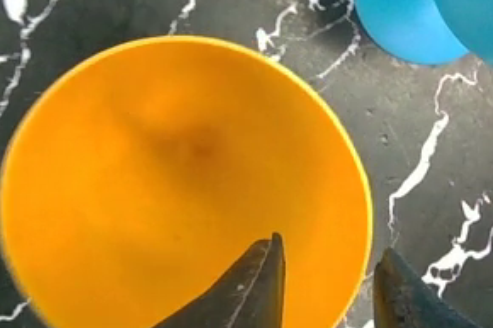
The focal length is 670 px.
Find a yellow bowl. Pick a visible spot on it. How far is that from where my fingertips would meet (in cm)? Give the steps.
Where the fingertips would meet: at (326, 256), depth ≈ 14.9 cm
Yellow bowl: at (174, 150), depth ≈ 23.7 cm
Ahead = object depth − fingertip depth = 23.7 − 14.9 = 8.8 cm
Right of the fingertips ≈ -5.5 cm
Down from the fingertips ≈ -2.6 cm
Straight-line distance = √(ahead² + right² + down²) = √(8.8² + (-5.5)² + (-2.6)²) = 10.7 cm
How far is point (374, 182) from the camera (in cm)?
33.0
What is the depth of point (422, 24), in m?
0.31
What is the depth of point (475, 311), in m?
0.35
